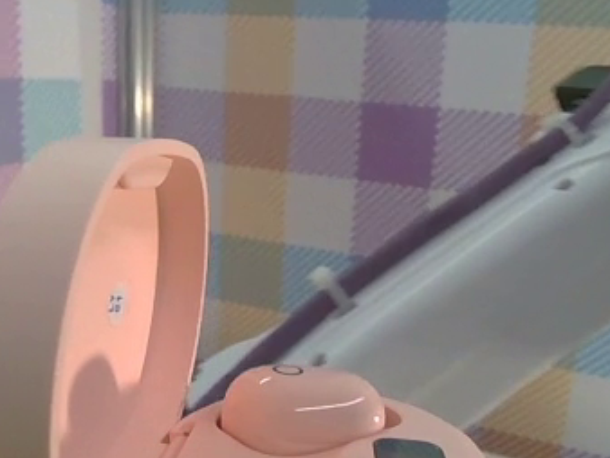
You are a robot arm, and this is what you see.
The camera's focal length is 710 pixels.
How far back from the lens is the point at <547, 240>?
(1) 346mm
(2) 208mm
(2) 208mm
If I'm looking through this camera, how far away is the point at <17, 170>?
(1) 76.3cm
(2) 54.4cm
(1) 76.3cm
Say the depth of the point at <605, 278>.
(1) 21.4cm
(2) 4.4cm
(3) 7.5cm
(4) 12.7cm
(1) 21.4cm
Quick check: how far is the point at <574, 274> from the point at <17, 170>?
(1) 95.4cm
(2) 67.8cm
(2) 67.8cm
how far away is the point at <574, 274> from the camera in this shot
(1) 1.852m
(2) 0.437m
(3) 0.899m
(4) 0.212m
(4) 0.212m
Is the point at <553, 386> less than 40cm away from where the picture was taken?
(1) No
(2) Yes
(1) No
